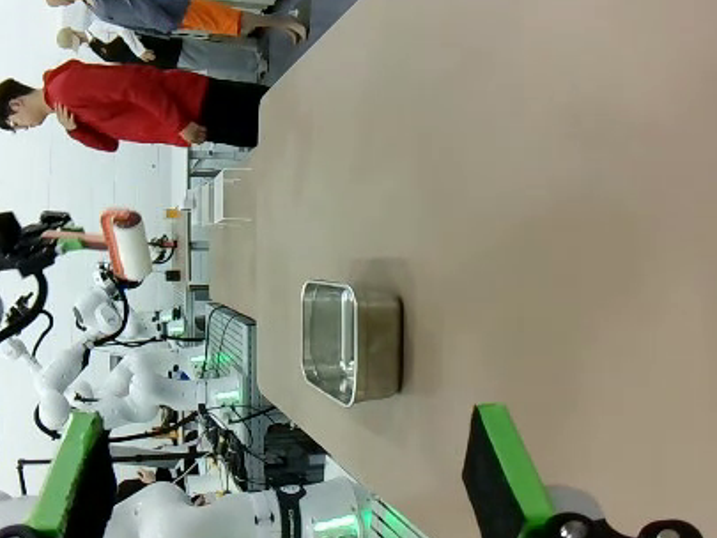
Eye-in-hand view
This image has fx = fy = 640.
More than 1000 mm between the camera and the point at <505, 305>?
No

Who's closer to the camera, the point at <516, 206> or the point at <383, 225>?
The point at <516, 206>

Please estimate how far the table at <616, 140> lies from the point at <284, 216>. Measure in mm.
761 mm

What's the depth to the table at <616, 140>, in mm?
374 mm

Along the viewing direction, how far away is the point at <613, 15>, in mm?
366 mm

Work out whether the point at <528, 154> or the point at <284, 216> is the more distant one.
The point at <284, 216>

